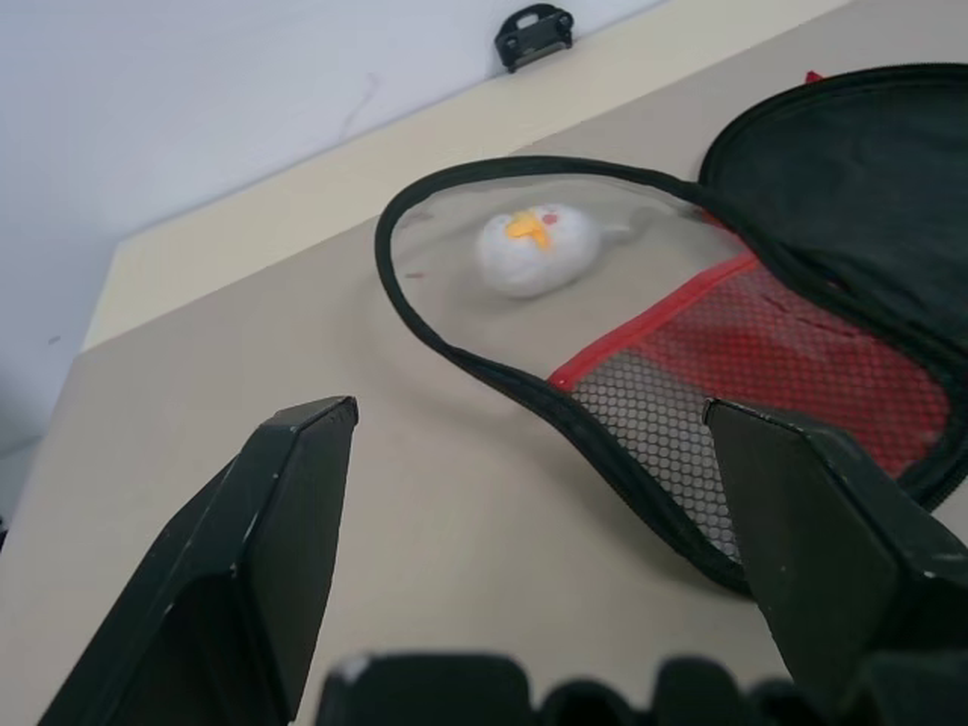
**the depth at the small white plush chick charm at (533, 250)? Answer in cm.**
29.6 cm

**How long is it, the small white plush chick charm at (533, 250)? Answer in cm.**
6.7 cm

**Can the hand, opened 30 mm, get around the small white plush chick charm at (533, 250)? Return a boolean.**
False

